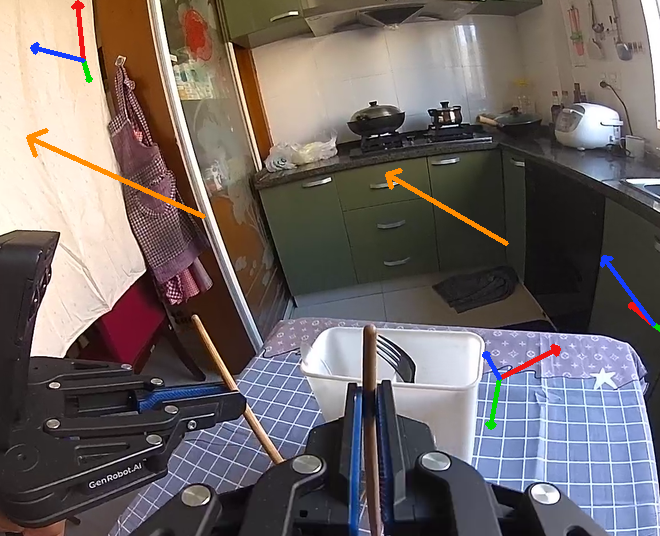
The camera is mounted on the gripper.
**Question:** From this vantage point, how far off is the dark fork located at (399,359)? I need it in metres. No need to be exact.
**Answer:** 0.29 m.

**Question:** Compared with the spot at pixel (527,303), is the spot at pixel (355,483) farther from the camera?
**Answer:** Nope.

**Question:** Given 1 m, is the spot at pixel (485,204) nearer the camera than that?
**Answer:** Nope.

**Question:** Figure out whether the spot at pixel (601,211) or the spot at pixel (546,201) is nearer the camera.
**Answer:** The spot at pixel (601,211).

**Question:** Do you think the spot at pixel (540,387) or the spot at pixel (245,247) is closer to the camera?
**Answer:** The spot at pixel (540,387).

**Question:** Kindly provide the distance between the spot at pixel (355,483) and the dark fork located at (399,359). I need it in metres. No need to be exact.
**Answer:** 0.22 m.

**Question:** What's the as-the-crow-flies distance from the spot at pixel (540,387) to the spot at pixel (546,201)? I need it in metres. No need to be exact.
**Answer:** 1.12 m.

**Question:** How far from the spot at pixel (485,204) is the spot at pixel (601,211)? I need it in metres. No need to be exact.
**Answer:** 0.91 m.

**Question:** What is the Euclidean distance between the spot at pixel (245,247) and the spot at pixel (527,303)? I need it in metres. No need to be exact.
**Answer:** 1.41 m.

